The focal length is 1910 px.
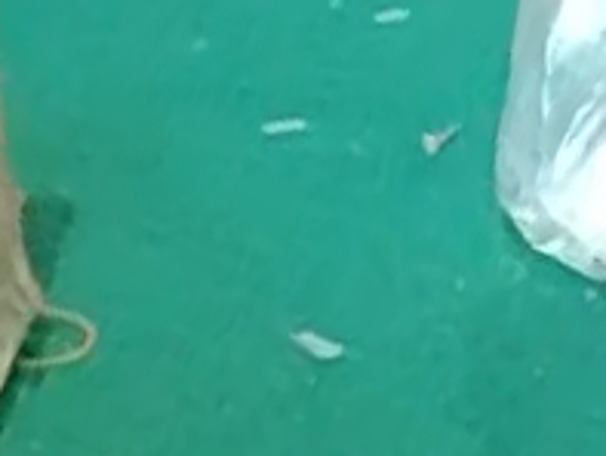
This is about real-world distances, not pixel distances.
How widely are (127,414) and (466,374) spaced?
10.3 cm

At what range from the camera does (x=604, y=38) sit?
24.47 inches

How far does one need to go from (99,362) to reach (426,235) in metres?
0.129

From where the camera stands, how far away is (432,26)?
32.44 inches

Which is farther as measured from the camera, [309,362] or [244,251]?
[244,251]

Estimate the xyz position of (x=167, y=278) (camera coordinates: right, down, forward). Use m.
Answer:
(-0.045, 0.017, 0.651)

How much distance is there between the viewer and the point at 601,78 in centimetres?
62.3

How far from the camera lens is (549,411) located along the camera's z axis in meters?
0.563

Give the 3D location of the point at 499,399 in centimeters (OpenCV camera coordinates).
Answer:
(5.9, 5.1, 57.3)

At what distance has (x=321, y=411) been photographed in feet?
1.900

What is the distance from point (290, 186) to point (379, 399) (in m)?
0.155

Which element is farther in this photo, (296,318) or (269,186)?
(269,186)

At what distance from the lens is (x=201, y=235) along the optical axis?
681 mm

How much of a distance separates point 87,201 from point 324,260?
94mm

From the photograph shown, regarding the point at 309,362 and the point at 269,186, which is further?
the point at 269,186

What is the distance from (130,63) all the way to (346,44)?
3.80 inches

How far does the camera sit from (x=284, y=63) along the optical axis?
824 millimetres

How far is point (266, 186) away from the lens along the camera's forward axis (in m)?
0.717

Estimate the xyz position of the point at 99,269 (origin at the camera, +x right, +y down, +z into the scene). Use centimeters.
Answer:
(-6.7, 1.4, 65.6)

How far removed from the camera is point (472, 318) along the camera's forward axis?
62.0 cm
